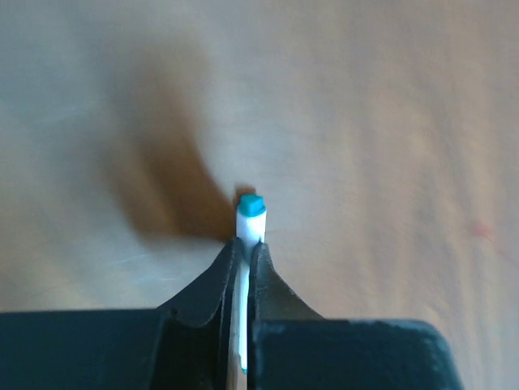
Is the gap between the fingertips and the white pen smaller than 4cm?
A: Yes B: No
A
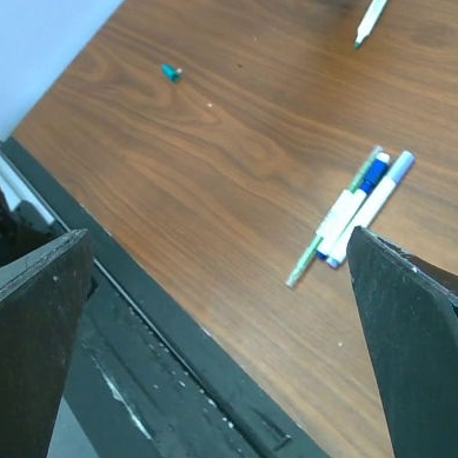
Is the gap between the fingertips and the blue cap at pixel [403, 164] smaller than 68cm?
A: Yes B: No
A
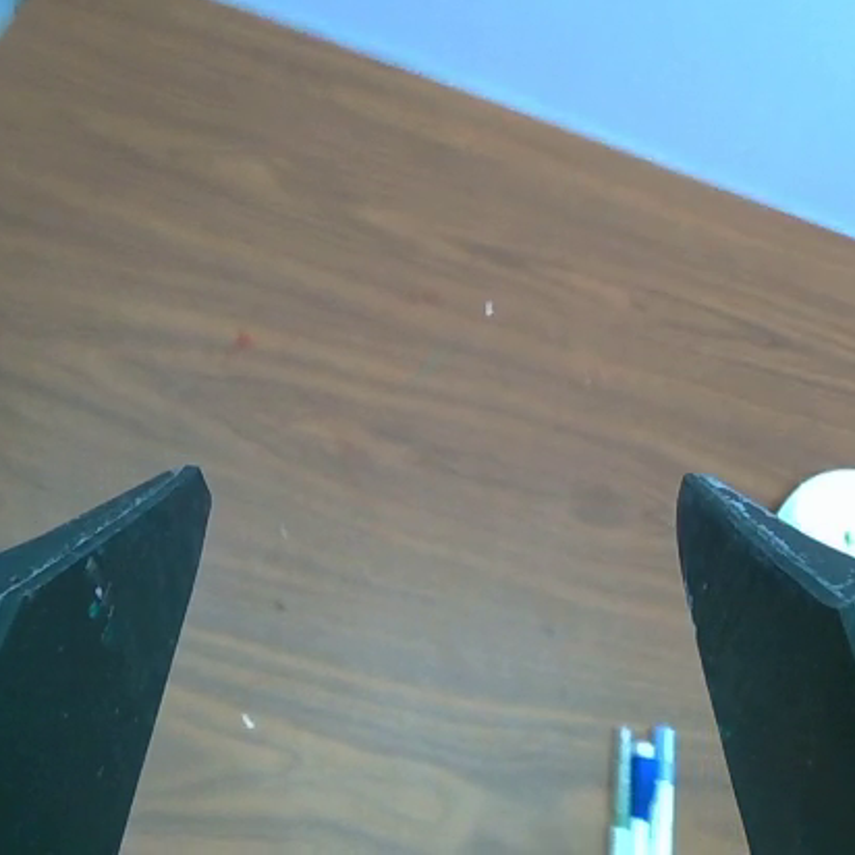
Is the gap between the fingertips and the blue cap at pixel [665, 739] smaller than 30cm?
A: No B: Yes
A
